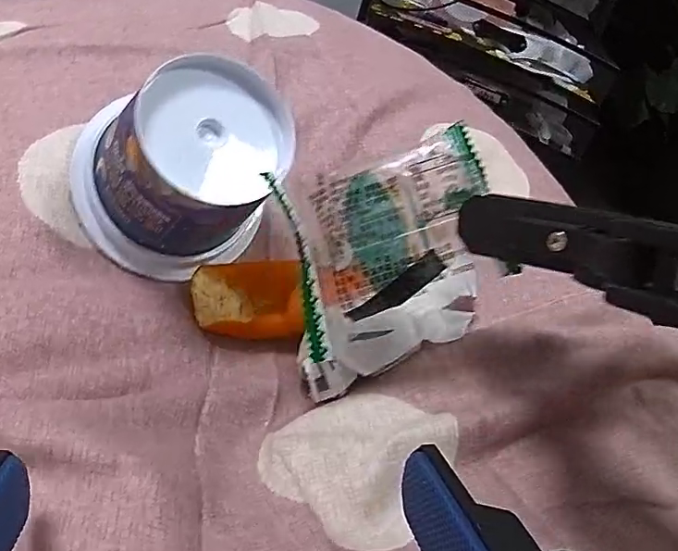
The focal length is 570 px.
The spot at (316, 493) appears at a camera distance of 0.162 metres.
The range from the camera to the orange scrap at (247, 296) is 0.235 metres.
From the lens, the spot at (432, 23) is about 0.666 metres away.
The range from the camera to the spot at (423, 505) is 0.108 metres.
